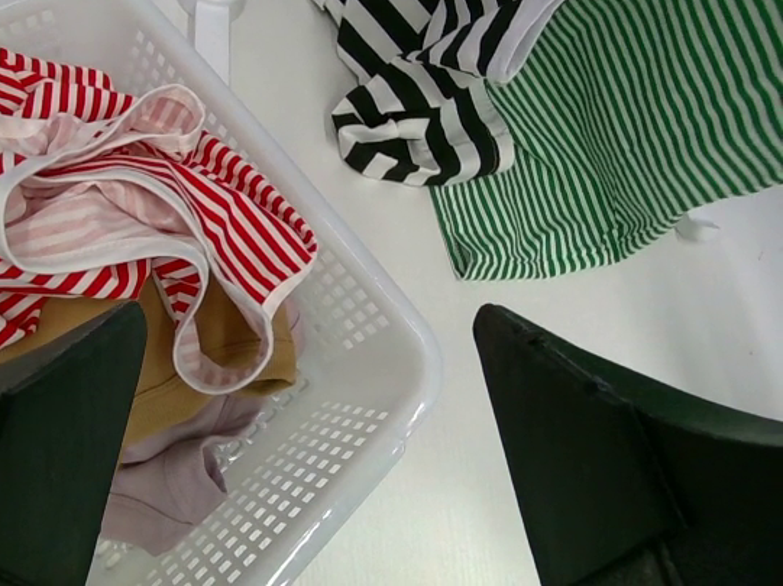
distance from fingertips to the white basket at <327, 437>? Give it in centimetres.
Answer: The gap is 21cm.
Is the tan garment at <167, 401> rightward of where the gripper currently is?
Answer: no
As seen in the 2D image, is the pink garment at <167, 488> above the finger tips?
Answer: No.
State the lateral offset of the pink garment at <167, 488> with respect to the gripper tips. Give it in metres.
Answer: Probably 0.09m left.
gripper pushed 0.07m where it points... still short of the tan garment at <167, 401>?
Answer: no
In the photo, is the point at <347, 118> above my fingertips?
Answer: Yes.
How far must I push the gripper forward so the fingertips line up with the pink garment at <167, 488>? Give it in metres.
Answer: About 0.02m, forward only.
